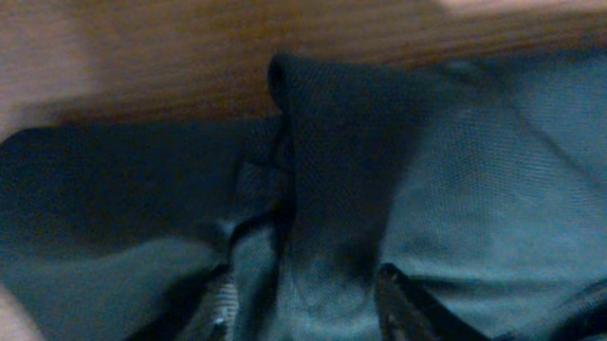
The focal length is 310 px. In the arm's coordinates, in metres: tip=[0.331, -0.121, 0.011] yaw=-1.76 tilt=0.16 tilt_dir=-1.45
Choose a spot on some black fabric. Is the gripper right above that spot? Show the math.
Black fabric: at (427, 170)
Where the gripper would land: (301, 275)
Gap right in the picture ≈ 0.039 m
Gap up in the picture ≈ 0.032 m
Picture right, in the arm's axes = (cos(yaw), sin(yaw)) = (cos(-1.76), sin(-1.76)) = (-0.188, -0.982)
Picture up, in the arm's axes = (-sin(yaw), cos(yaw)) = (0.982, -0.188)
Move = gap right × picture right + gap up × picture up = 0.039 × (-0.188, -0.982) + 0.032 × (0.982, -0.188) = (0.024, -0.044) m
Target = tip + move = (0.331, -0.121) + (0.024, -0.044) = (0.355, -0.165) m
Length of the move = √(0.024² + (-0.044)²) = 0.050 m
Lined up (within 0.02 m)? 0.050 ≥ 0.02, so no
